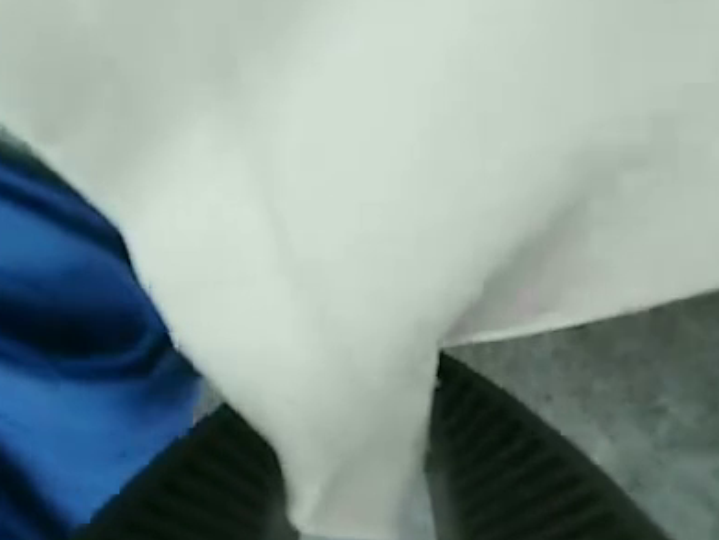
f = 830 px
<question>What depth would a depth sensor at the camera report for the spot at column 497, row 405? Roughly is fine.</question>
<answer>0.11 m</answer>
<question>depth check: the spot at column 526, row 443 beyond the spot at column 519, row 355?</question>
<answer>no</answer>
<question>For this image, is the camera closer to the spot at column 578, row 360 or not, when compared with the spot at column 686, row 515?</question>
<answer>yes</answer>
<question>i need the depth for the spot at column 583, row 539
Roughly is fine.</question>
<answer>0.09 m</answer>
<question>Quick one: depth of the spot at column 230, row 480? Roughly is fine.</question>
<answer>0.10 m</answer>
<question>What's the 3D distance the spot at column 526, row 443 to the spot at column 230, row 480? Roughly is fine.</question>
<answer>0.04 m</answer>
